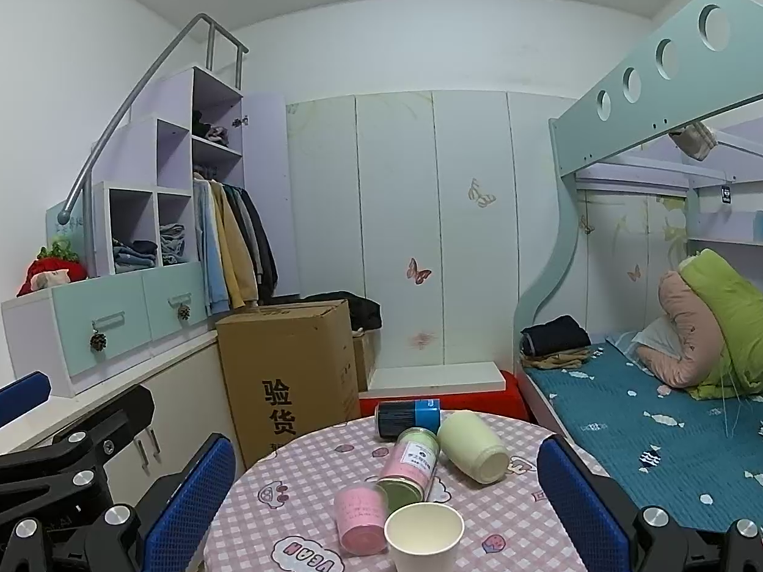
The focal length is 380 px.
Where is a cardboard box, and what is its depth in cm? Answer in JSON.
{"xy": [365, 340], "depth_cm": 170.9}
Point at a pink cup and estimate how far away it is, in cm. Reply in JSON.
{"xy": [358, 506], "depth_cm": 38.9}
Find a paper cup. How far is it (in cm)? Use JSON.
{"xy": [423, 533], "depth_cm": 33.2}
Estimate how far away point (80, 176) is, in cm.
75.3
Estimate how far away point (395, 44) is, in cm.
160.0
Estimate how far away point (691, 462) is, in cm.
75.4
